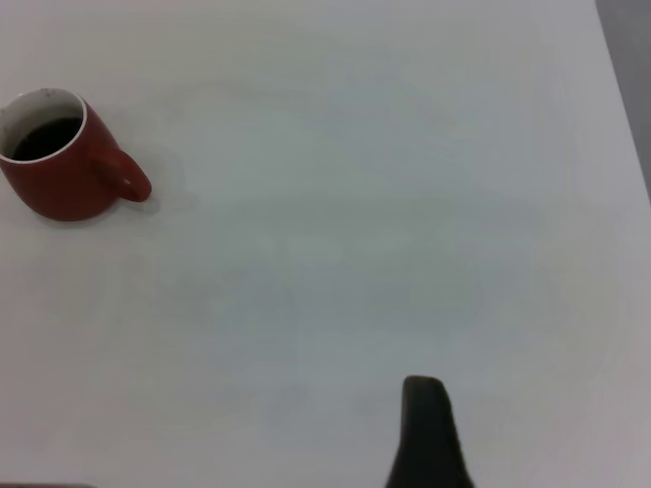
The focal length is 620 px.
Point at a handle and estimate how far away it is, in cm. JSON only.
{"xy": [116, 167], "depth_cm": 52.2}
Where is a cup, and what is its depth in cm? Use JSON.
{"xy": [75, 182], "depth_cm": 52.5}
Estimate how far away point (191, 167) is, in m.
0.59
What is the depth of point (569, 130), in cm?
60.7
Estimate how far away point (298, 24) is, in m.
0.69
